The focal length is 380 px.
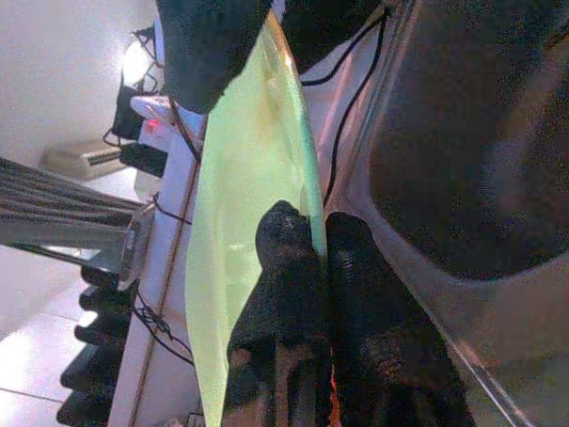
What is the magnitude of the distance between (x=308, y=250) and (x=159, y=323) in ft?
1.85

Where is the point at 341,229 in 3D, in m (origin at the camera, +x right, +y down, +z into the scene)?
(0.013, 0.004, 0.086)

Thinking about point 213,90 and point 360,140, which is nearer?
point 213,90

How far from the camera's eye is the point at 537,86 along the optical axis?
0.40 metres

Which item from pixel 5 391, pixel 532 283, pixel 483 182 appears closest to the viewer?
pixel 532 283

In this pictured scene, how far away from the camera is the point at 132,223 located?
510 mm

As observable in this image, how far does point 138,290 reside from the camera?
572 millimetres

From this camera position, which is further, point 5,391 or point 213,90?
point 5,391

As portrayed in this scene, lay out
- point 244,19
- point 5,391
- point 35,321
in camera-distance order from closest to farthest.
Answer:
point 244,19 < point 5,391 < point 35,321

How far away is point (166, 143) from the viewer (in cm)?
56.2

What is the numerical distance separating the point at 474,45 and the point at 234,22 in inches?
15.95

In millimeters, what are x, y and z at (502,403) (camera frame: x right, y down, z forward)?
(79, 69, 137)

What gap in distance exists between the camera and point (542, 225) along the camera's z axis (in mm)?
336

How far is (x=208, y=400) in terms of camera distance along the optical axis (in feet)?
0.71

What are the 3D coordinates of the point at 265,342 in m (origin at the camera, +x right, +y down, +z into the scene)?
(-0.003, 0.021, 0.062)

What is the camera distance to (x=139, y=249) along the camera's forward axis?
0.53m

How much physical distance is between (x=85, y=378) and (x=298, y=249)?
2.443 ft

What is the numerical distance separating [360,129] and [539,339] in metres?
0.35

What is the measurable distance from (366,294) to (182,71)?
7.0 centimetres

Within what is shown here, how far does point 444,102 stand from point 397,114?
52 millimetres

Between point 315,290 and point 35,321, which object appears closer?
point 315,290

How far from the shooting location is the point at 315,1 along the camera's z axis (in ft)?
0.37

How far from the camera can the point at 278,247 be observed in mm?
78
